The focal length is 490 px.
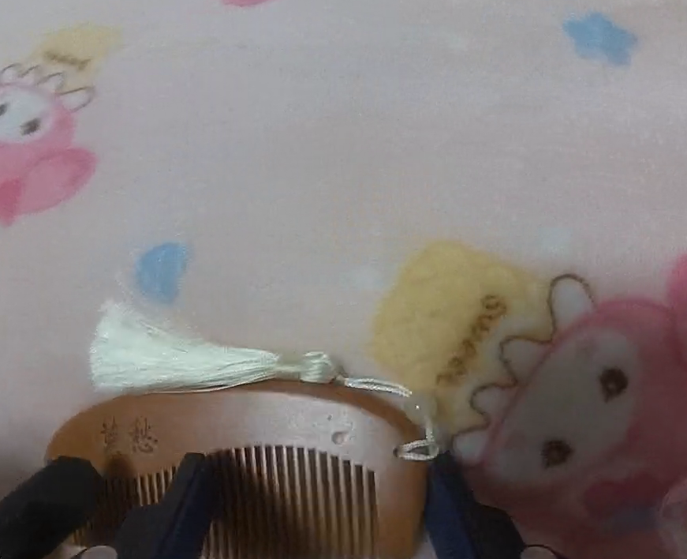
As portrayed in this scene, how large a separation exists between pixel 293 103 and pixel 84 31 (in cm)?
11.4

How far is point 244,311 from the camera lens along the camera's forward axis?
4.82 inches

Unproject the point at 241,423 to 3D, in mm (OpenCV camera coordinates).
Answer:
(-25, 35, 114)

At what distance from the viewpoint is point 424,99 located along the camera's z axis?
120 millimetres

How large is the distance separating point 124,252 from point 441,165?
0.301 ft

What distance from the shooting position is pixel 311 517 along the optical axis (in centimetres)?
10.5

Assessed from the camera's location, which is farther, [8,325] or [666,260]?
[8,325]

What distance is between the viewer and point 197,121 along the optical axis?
141mm

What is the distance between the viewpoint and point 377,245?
0.116 metres

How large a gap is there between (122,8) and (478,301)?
0.599 feet

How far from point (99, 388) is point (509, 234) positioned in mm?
119

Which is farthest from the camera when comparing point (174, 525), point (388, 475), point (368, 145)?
point (368, 145)

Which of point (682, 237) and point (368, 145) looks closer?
point (682, 237)

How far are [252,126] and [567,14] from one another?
9.6cm

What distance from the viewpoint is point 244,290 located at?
0.406ft

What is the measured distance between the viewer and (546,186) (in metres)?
0.105

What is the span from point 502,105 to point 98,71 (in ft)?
0.469

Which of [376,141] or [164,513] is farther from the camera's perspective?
[376,141]

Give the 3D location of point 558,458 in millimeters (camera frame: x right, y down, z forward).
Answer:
(47, 37, 93)

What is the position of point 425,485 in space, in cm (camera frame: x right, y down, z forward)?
(1.9, 4.6, 10.1)

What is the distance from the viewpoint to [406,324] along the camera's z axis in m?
0.110

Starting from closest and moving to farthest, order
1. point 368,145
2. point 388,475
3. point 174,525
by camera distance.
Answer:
point 174,525 < point 388,475 < point 368,145

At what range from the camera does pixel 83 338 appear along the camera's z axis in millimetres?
130
